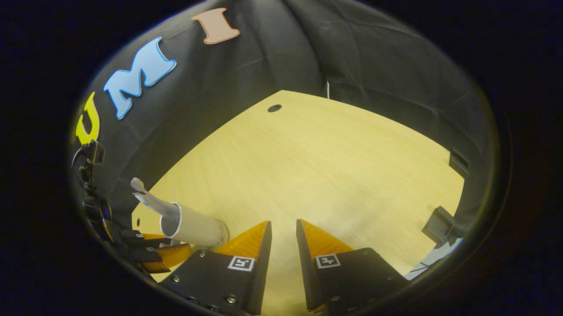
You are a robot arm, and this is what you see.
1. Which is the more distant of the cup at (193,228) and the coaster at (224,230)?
the coaster
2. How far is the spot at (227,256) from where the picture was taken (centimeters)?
7.2 cm
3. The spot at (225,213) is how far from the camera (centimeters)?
27.1 cm
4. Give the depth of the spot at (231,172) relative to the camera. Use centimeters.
33.4 cm
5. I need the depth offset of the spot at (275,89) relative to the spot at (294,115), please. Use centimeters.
14.5 cm
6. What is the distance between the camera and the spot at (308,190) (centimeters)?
24.3 cm
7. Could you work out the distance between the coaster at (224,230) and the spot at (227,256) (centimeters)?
19.3 cm
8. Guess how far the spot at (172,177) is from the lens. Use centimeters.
43.8 cm
